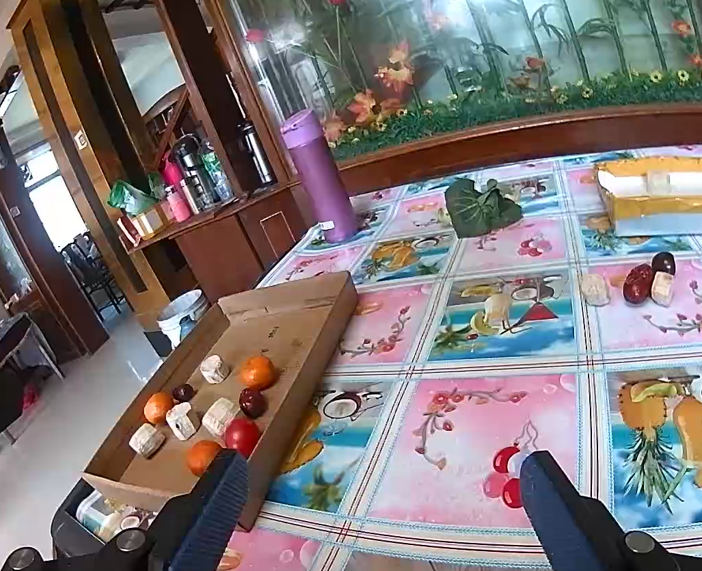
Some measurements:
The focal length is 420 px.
Input: Tell me how far into the scene the spot at pixel (206, 509) sits, measured from the camera.
Output: That's 7.8 centimetres.
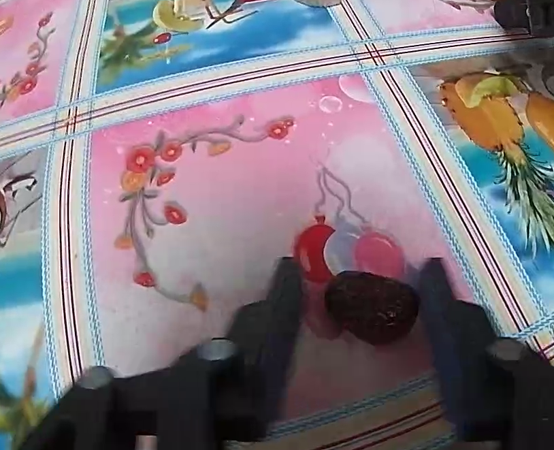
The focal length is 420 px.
Input: Tell me how far into the scene the spot at pixel (107, 45) sits, measured from the camera.
Output: That's 19.5 centimetres.
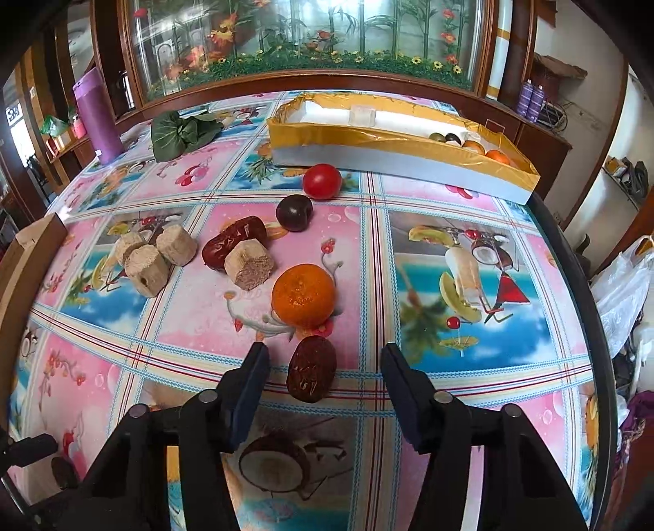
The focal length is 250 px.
Input: Tell me how far into the scene the spot at pixel (228, 378) sits, measured from the camera.
Output: That's 8.6 centimetres.
